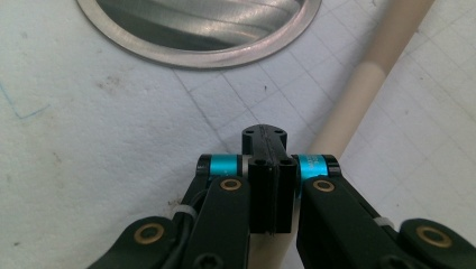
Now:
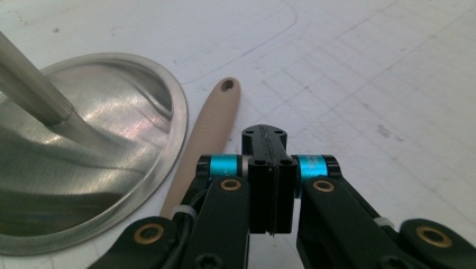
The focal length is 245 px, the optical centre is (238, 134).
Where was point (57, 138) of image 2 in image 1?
out of view
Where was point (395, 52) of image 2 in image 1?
out of view
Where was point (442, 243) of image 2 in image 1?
on the gripper
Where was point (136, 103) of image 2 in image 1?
out of view
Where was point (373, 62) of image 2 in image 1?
out of view
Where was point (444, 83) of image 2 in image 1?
out of view
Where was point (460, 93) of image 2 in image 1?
out of view
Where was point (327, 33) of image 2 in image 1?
out of view
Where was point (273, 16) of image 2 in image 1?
out of view
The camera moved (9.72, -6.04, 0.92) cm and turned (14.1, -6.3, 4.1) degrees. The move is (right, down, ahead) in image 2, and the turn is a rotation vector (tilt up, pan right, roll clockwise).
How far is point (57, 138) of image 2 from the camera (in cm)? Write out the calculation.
In image 1: out of view, so can't triangulate
Depth by eye: about 14.4 cm
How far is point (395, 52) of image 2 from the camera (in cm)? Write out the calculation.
In image 1: out of view, so can't triangulate
Depth by eye: about 18.7 cm
